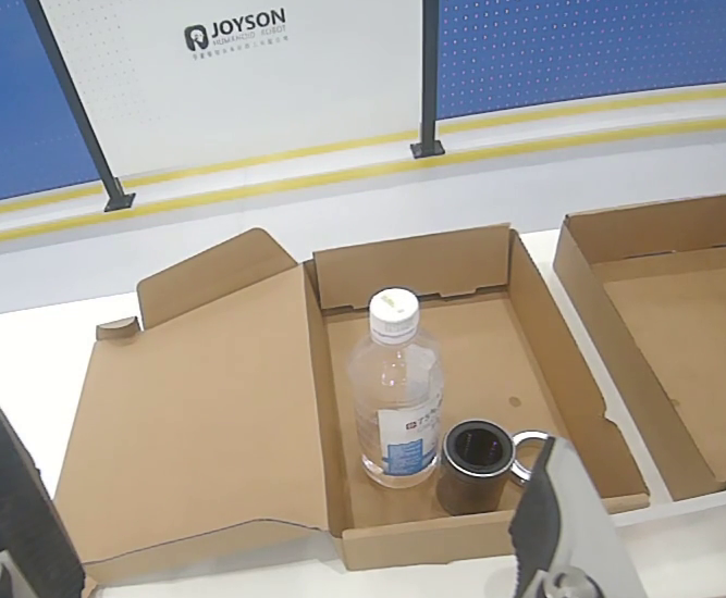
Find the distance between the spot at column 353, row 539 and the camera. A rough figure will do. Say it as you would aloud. thirty-four centimetres
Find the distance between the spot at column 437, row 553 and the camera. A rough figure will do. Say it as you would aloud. thirty-seven centimetres
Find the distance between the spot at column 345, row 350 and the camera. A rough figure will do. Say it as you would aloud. fifty-six centimetres
